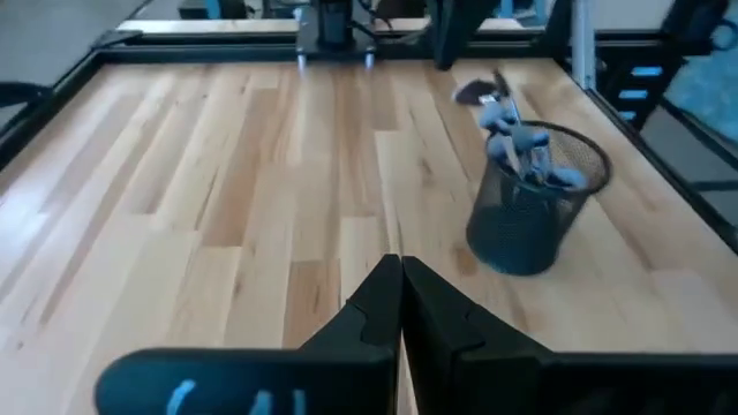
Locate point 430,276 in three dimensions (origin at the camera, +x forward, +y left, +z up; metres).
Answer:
(0.091, -0.014, -0.016)

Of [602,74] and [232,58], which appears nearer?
[232,58]

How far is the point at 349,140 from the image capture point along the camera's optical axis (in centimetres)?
45.1

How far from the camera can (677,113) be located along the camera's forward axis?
7.284 ft

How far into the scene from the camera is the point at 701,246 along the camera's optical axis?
0.342 metres

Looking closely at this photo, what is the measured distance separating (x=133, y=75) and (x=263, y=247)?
0.423m

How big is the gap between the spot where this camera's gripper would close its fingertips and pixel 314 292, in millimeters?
206

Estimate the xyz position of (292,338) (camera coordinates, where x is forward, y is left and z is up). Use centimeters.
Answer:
(27.4, 5.8, -9.3)

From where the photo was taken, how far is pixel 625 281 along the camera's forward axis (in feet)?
1.029

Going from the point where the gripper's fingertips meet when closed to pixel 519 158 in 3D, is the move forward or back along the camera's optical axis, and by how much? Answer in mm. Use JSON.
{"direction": "forward", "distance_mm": 157}

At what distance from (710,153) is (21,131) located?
263.7 cm

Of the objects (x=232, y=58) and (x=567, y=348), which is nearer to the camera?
(x=567, y=348)

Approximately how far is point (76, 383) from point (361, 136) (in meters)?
0.347

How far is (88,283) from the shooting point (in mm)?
303

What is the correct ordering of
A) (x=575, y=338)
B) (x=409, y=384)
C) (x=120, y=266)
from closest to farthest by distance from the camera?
(x=409, y=384), (x=575, y=338), (x=120, y=266)

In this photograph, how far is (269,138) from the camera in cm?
45.0

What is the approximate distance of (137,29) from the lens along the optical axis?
0.648m

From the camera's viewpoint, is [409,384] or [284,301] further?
[284,301]

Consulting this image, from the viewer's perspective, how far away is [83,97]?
51.4 centimetres

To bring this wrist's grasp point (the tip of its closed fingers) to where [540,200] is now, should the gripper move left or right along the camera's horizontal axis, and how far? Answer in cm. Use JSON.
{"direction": "right", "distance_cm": 10.7}

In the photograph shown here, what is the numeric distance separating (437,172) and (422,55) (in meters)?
0.293

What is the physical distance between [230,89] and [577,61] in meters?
0.527

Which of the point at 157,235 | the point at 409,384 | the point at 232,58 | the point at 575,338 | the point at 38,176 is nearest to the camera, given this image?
the point at 409,384

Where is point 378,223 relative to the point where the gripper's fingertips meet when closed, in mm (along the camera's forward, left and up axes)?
(247, 3, 8)

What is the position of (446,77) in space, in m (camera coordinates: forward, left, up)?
(0.572, -0.116, 0.206)

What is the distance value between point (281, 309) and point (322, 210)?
4.38 inches

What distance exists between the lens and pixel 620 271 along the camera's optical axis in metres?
0.321
